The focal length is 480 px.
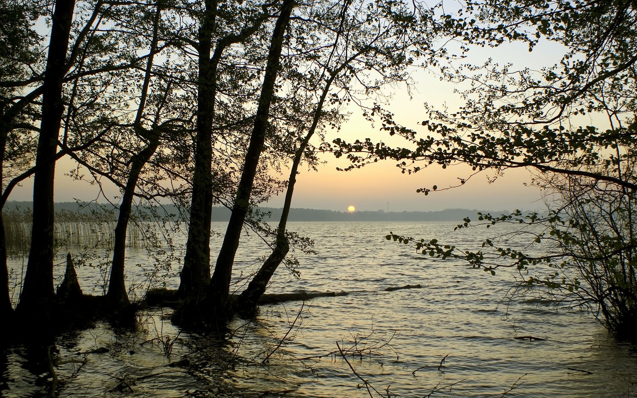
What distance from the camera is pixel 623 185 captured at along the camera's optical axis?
5.17 meters

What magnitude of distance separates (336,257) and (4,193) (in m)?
32.1

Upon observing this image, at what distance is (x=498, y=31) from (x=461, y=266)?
30.9 m

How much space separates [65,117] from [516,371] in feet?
33.4

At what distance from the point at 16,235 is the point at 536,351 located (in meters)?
30.0

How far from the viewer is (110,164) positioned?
953cm

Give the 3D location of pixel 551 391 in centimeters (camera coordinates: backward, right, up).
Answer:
(-863, 415, -342)

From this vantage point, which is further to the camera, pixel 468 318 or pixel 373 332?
pixel 468 318

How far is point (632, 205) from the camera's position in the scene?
32.3ft

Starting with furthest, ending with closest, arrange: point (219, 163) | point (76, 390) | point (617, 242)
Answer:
point (219, 163) > point (76, 390) > point (617, 242)

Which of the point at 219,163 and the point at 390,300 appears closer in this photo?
the point at 219,163

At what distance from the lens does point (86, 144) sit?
9111 mm

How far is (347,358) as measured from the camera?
10.6 meters

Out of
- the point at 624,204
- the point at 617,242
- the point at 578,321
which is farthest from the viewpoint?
the point at 578,321

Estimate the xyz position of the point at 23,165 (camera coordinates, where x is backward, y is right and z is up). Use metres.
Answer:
(-12.54, -7.61, 0.87)

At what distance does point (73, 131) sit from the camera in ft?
29.3

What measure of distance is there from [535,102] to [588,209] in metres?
5.66

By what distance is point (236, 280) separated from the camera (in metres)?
22.9

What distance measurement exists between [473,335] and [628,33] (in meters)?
8.96

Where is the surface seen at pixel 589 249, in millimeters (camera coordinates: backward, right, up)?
(-5044, 2827, -522)

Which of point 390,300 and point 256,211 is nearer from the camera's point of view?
point 256,211

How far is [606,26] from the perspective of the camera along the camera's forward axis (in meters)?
7.64

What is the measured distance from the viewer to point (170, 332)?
12940 mm
